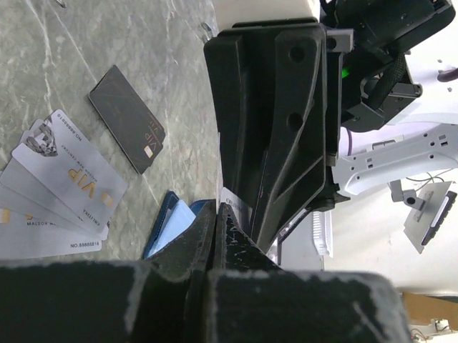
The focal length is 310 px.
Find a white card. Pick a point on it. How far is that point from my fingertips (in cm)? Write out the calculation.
Where the fingertips would meet: pixel (219, 209), depth ≈ 14.9 cm
White card: pixel (61, 158), depth ≈ 22.4 cm
Ahead = object depth - fingertip depth = 22.4 - 14.9 = 7.5 cm
Right of the fingertips ≈ -11.8 cm
Down from the fingertips ≈ -2.8 cm
Straight-line distance = √(ahead² + right² + down²) = √(7.5² + (-11.8)² + (-2.8)²) = 14.3 cm
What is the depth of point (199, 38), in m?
0.481
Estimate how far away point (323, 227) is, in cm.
96.7
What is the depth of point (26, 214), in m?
0.194
